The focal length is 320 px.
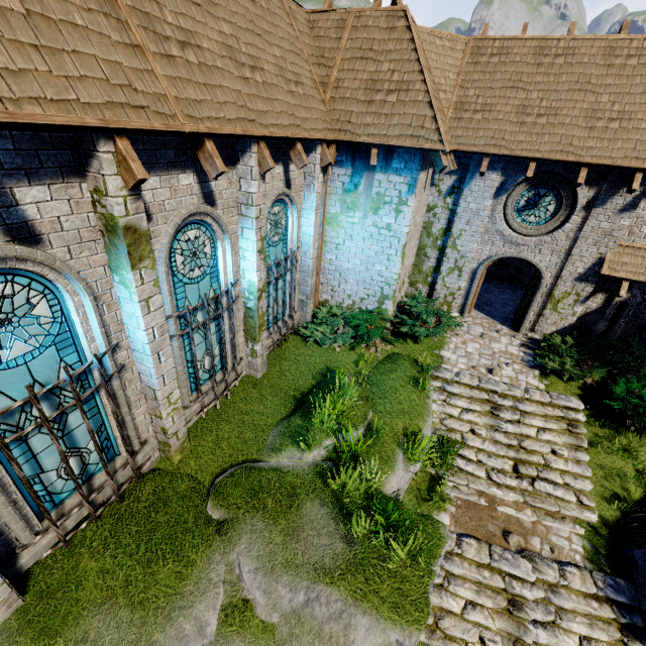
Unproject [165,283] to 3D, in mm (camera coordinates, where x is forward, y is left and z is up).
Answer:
(5492, 2686, 678)

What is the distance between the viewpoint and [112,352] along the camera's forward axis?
5.04m

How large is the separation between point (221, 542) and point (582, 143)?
1332 centimetres

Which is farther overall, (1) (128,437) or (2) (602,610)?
(2) (602,610)

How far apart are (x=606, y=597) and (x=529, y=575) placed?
1.66 m

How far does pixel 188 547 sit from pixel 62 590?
5.32 ft

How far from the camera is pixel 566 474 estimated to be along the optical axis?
8930mm

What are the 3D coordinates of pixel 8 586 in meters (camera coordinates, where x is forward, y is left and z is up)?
(4.09, 3.98, -3.34)

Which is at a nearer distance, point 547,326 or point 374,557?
point 374,557

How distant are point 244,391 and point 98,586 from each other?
4531mm

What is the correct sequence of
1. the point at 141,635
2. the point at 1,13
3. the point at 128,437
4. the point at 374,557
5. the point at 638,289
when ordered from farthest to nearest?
the point at 638,289
the point at 128,437
the point at 374,557
the point at 141,635
the point at 1,13

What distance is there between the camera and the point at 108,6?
3996mm

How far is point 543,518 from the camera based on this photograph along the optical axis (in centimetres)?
838

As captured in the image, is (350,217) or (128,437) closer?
(128,437)

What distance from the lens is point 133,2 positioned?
431 centimetres

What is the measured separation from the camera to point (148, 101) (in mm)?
4137

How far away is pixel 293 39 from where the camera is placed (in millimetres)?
8305

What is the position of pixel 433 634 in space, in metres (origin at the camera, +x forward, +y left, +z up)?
(7.11, -2.43, -6.85)

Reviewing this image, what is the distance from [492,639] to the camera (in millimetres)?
6980

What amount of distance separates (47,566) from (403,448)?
21.4ft

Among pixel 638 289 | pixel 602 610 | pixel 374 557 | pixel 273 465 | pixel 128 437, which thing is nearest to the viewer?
pixel 374 557

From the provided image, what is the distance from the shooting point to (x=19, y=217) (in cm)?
353

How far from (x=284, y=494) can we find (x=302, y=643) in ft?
6.68
